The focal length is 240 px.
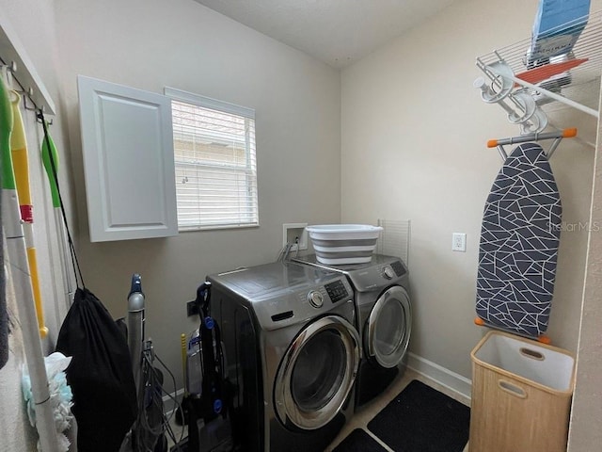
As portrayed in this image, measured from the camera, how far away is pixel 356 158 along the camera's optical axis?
92.4 inches

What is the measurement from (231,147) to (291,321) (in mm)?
1326

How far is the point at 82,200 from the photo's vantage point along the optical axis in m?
1.28

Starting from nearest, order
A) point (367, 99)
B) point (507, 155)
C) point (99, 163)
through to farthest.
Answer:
1. point (99, 163)
2. point (507, 155)
3. point (367, 99)

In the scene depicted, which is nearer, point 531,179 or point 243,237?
point 531,179

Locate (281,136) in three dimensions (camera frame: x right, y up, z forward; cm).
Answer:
(-16, 76, 203)

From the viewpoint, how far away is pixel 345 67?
236 cm

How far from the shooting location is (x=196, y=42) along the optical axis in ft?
5.17

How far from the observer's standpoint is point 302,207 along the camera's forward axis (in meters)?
2.20

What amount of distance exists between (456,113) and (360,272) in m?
1.29

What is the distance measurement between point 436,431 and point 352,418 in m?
0.50

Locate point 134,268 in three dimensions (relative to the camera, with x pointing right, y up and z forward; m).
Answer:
(-1.00, -0.26, 1.43)

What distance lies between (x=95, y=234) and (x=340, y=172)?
2.04 metres

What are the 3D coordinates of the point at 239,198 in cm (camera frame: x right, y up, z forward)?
(-48, 21, 186)

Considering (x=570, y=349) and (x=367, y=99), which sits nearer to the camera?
(x=570, y=349)

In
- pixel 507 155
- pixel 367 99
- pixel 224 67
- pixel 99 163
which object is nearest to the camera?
pixel 99 163

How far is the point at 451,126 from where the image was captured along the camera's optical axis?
169 centimetres

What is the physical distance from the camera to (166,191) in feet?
4.45

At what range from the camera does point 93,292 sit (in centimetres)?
132

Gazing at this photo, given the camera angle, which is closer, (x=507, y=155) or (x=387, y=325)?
(x=507, y=155)

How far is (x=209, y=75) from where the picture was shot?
164cm

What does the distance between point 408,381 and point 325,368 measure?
3.01 feet

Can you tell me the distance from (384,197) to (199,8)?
1916 millimetres
